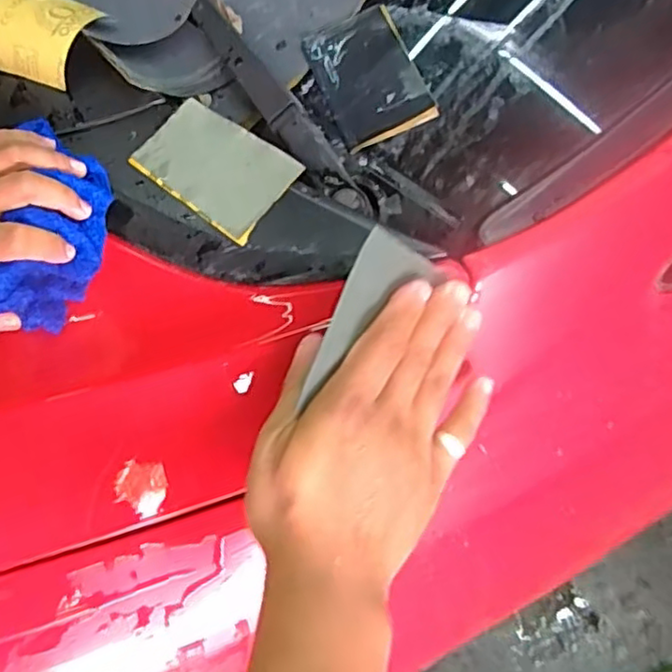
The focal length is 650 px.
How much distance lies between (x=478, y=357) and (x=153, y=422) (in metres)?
0.208

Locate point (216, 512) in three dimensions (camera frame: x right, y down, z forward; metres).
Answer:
(-0.081, 0.111, 0.437)

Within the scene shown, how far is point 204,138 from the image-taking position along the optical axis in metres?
0.461

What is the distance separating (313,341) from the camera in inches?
14.88

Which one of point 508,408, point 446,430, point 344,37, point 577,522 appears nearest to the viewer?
point 446,430

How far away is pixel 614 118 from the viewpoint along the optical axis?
0.460m

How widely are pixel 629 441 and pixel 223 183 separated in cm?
34.9

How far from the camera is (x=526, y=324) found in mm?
445

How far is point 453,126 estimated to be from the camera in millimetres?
488

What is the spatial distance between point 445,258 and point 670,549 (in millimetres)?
1224

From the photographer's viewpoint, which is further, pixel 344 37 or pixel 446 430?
pixel 344 37

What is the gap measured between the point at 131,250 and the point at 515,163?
27.3 centimetres

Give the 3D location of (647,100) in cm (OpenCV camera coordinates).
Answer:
(19.2, -15.5, 45.3)

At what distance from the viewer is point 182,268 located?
1.439ft

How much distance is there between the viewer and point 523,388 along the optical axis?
0.462 metres

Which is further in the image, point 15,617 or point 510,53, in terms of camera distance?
point 510,53

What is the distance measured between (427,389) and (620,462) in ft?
0.755

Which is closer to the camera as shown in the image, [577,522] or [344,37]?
[344,37]

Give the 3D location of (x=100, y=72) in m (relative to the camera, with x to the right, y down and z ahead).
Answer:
(-0.193, -0.217, 0.486)

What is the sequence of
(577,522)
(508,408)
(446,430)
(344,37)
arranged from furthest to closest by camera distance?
(577,522) > (344,37) > (508,408) > (446,430)

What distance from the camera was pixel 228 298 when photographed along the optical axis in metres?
0.430

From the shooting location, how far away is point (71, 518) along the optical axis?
42.3 centimetres

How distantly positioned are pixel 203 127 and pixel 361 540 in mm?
296
